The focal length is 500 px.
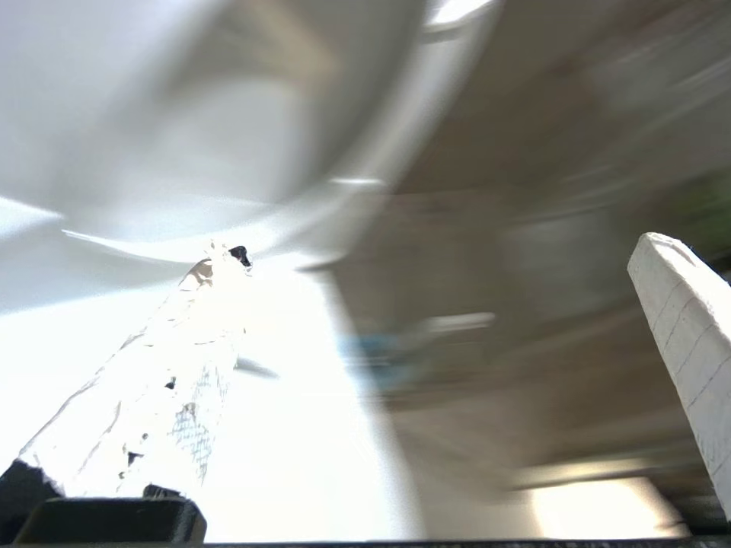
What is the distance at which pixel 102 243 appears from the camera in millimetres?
421

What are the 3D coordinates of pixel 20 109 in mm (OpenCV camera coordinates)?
(-177, -85, 266)

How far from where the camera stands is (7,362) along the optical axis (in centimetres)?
43.6

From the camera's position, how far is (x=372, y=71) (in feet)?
1.352

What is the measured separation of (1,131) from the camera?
271 millimetres

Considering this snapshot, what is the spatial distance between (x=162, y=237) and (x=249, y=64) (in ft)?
0.645

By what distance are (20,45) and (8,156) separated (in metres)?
0.078

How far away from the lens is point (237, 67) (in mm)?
344

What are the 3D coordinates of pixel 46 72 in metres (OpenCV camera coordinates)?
(-0.157, -0.100, 0.255)

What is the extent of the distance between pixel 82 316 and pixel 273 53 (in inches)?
12.55

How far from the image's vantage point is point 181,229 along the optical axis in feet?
1.566

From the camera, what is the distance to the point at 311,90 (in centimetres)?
40.4

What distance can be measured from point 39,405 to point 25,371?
0.105 feet

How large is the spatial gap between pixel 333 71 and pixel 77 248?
247 millimetres

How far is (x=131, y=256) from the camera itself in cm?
46.5

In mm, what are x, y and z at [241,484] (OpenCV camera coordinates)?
(-124, 212, 501)

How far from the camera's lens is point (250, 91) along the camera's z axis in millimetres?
373
